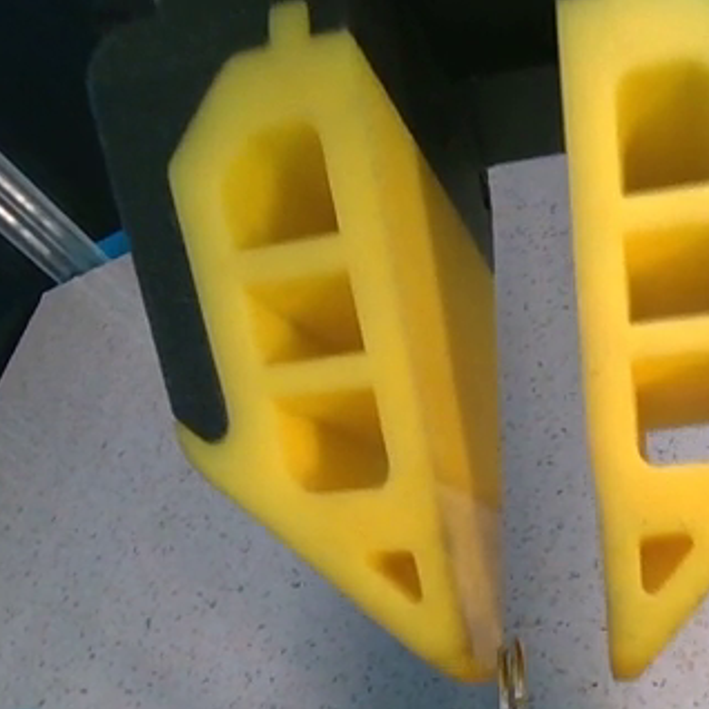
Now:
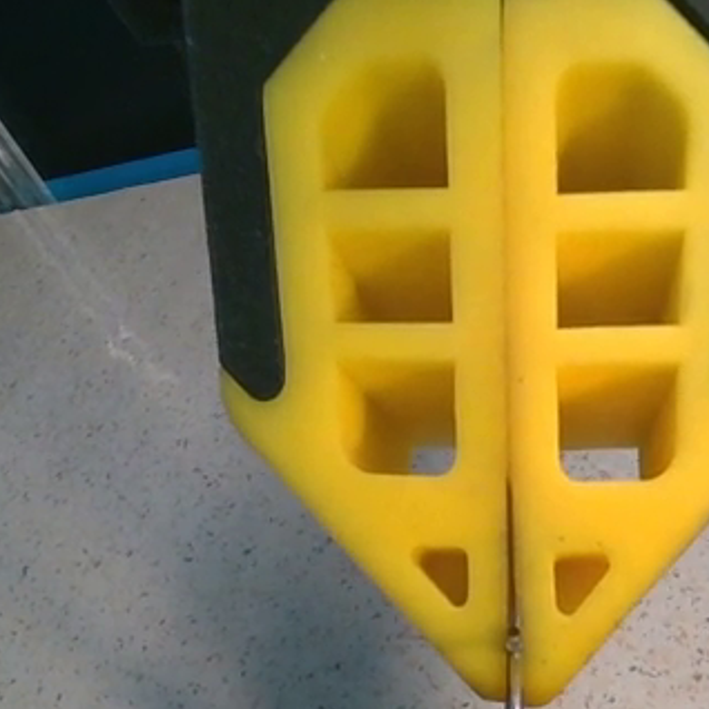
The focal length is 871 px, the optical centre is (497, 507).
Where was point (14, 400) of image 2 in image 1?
[108, 460]
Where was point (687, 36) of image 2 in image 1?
moved
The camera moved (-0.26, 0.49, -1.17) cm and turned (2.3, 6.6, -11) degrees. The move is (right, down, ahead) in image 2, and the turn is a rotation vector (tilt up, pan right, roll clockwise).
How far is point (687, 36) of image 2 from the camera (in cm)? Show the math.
Match in image 1: it moved, so can't triangulate
Depth by eye ≈ 6.7 cm
